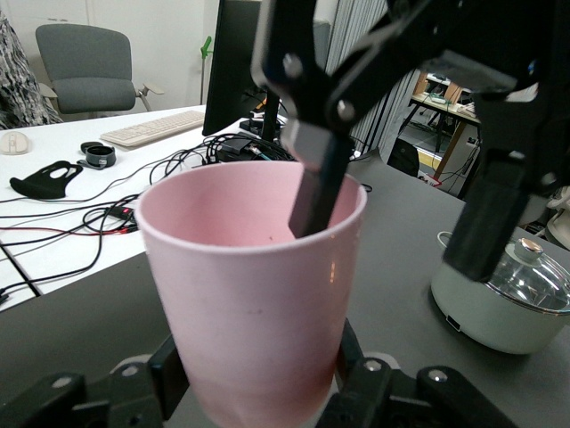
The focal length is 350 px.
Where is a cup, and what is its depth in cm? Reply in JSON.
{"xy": [253, 303], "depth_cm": 8.6}
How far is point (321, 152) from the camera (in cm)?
11.2
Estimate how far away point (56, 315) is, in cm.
54.9
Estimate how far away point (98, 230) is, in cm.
73.2
